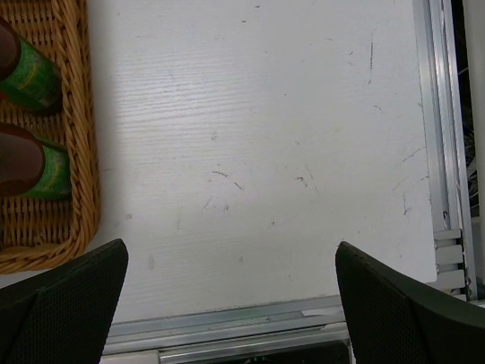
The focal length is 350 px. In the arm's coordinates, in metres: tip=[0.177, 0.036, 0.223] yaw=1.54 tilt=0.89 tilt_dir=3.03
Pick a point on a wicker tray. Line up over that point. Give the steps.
Wicker tray: at (38, 234)
Spot straight below the gripper: (218, 225)
Error right in the image ≈ -0.175 m
Error up in the image ≈ -0.009 m
Image right, in the arm's axes = (cos(yaw), sin(yaw)) = (cos(1.54), sin(1.54)) = (0.031, 1.000)
Image up, in the arm's axes = (-sin(yaw), cos(yaw)) = (-1.000, 0.031)
Move = error right · image right + error up · image up = -0.175 · (0.031, 1.000) + (-0.009) · (-1.000, 0.031) = (0.004, -0.175) m
Goal = tip + move = (0.177, 0.036) + (0.004, -0.175) = (0.181, -0.139) m
Length of the move = √(0.004² + (-0.175)²) = 0.175 m
Already lined up (within 0.02 m)? 0.175 ≥ 0.02, so no
